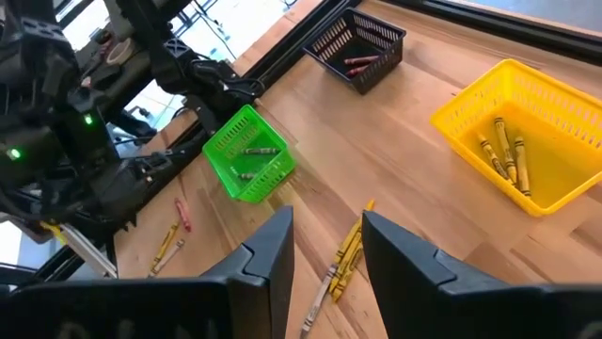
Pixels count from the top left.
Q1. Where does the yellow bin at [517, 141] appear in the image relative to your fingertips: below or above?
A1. above

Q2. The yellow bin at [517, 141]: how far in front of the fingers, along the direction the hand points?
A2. ~232 millimetres

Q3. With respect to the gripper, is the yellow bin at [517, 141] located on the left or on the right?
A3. right

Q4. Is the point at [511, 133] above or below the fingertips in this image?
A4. above

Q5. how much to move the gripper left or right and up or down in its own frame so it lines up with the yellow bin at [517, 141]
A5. 225 millimetres right / 34 millimetres down

